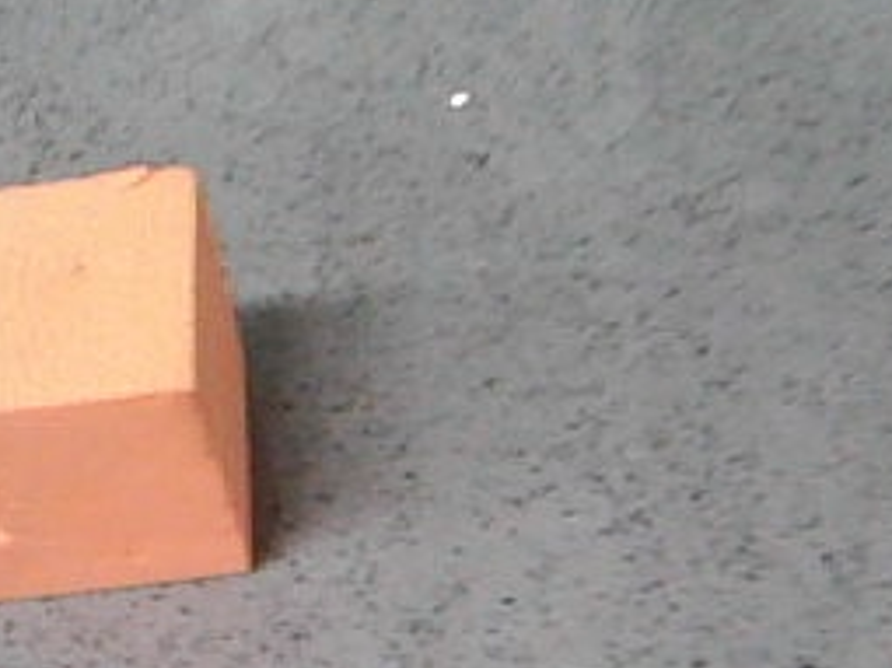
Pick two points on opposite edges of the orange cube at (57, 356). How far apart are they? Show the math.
True size ≈ 8.4 cm
Opposite edges: (36, 181), (87, 591)
Size in pixels = sqrt((87 - 36)^2 + (591 - 181)^2) = 413 px
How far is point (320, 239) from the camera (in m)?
0.42
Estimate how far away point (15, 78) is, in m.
0.46
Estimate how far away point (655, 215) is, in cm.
40.8
